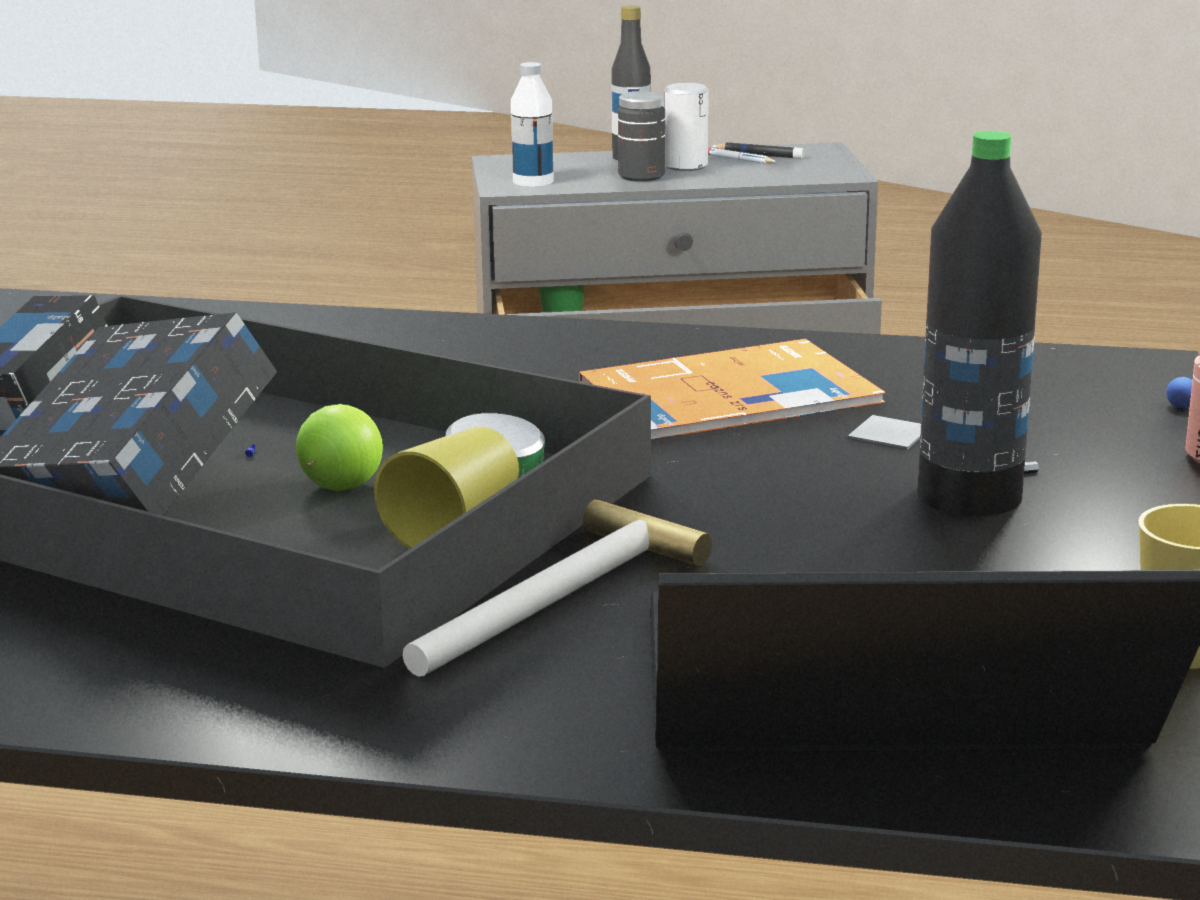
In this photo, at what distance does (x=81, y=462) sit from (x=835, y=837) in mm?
668

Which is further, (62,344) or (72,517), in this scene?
(62,344)

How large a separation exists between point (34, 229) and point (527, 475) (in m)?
3.888

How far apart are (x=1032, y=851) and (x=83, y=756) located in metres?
0.618

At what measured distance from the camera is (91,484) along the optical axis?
1.586 metres

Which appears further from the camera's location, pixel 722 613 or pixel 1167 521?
pixel 1167 521

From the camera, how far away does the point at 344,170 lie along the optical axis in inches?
224.27

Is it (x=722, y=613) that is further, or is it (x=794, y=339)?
(x=794, y=339)

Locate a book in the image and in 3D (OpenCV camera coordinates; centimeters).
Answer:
(739, 387), at (13.4, -6.0, 194.8)

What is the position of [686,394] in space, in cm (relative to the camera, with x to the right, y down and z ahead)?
(8.2, -5.3, 193.2)

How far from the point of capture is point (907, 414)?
1907 millimetres

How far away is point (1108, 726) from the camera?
4.318 ft

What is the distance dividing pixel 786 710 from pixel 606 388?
1.735 feet

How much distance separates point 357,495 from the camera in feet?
5.699

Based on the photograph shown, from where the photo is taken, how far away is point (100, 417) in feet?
5.306

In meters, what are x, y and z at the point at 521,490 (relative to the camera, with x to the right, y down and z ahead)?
(-0.061, 0.032, 1.583)

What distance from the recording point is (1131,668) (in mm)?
1254

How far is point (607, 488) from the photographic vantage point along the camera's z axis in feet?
5.610

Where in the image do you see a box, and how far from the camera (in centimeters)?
(41,347), 177.4 centimeters
